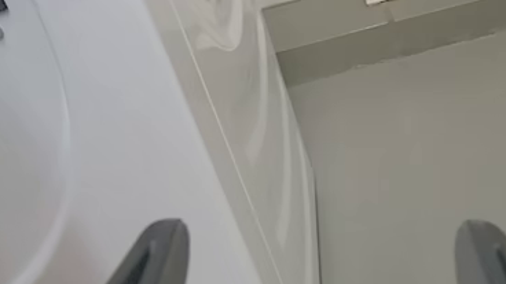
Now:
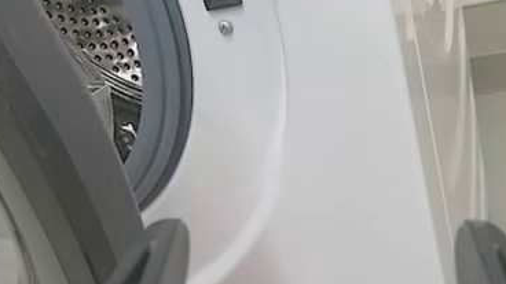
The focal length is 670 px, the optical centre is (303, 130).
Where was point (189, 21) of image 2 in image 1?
out of view
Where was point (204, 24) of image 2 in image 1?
out of view
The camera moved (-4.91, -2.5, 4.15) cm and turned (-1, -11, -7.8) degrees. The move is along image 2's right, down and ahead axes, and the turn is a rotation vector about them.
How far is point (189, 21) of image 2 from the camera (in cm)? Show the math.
In image 1: out of view, so can't triangulate
Depth: about 37.7 cm
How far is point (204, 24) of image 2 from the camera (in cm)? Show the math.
In image 1: out of view, so can't triangulate
Depth: about 37.5 cm
